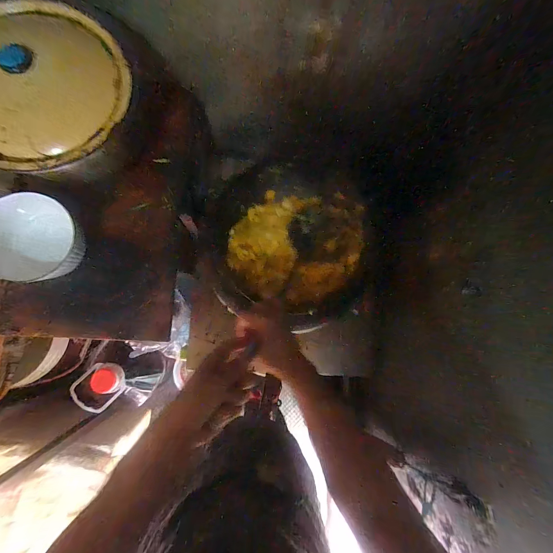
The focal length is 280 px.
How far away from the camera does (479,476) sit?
0.360 metres

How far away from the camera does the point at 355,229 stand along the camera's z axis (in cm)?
61.0

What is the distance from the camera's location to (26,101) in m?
0.382

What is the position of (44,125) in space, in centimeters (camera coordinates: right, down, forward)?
(-33.0, -21.4, 40.0)

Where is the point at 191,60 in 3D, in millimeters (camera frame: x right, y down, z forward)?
(-175, -444, 578)

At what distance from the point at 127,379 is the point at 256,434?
0.693 meters

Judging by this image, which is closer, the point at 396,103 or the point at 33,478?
the point at 396,103

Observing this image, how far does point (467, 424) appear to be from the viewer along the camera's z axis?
386 mm

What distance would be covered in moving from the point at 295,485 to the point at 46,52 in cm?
67.0

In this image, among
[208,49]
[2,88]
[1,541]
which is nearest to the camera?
[2,88]

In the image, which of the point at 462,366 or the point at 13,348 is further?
the point at 13,348

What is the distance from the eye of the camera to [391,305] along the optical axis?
1.764 ft

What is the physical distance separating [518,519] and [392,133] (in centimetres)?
58.3

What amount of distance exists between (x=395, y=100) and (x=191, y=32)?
414mm

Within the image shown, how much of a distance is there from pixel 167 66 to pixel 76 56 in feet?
0.639

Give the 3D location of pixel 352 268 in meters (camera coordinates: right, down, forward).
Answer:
(0.161, -0.018, 0.599)

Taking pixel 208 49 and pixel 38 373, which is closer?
pixel 208 49

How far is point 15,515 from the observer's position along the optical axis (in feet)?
2.204

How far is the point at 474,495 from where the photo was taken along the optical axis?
363 millimetres

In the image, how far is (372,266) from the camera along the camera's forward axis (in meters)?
0.574

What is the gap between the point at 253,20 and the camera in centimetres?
54.9

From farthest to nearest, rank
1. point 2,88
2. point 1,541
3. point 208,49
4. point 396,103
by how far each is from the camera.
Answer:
1. point 1,541
2. point 208,49
3. point 396,103
4. point 2,88

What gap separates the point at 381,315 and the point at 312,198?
0.982ft
